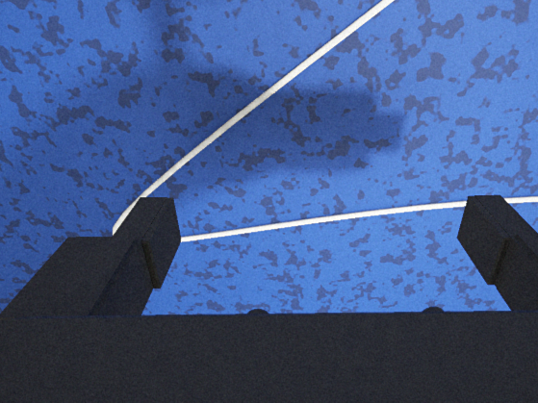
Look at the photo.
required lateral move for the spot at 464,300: right
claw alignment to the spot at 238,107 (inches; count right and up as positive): [-1.6, 0.5]
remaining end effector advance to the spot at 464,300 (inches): 3.5
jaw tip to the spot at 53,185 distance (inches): 7.8
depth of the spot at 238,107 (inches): 7.8
